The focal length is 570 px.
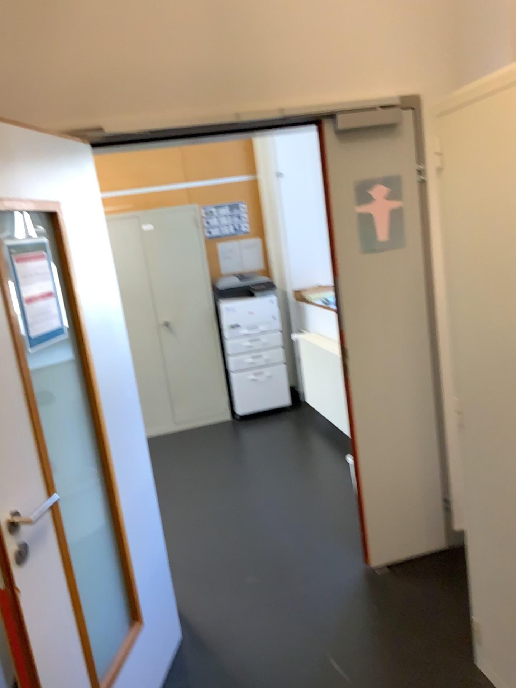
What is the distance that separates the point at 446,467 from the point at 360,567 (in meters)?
0.62

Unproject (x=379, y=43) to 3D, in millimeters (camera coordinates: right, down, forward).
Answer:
(494, -1188, 2322)

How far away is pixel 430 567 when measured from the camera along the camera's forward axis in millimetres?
2611

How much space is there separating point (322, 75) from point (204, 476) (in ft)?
8.49

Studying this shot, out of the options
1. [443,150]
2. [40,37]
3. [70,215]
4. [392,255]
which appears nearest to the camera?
[443,150]

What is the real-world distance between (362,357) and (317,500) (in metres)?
1.19

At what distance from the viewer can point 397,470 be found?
2.67m

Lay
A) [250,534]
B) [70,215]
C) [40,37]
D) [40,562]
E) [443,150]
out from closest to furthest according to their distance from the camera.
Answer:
[40,562] < [443,150] < [70,215] < [40,37] < [250,534]

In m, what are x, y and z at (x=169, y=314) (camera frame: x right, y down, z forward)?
(-0.74, -0.19, 4.87)

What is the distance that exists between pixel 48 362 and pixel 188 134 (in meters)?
1.03

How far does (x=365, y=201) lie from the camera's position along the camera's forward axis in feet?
7.85

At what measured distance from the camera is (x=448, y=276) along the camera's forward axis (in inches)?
67.6

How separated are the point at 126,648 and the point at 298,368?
114 inches

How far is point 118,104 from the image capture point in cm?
210

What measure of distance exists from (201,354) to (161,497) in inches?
63.8

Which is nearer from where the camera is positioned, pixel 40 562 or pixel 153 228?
pixel 40 562

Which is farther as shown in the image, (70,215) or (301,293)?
(301,293)

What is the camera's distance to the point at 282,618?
7.73 feet

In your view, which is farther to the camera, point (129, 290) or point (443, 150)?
point (129, 290)

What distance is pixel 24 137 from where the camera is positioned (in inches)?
65.0

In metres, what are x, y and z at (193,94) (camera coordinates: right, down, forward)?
(-0.24, -0.92, 2.17)

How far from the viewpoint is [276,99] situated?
2250 mm

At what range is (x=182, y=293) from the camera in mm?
4871
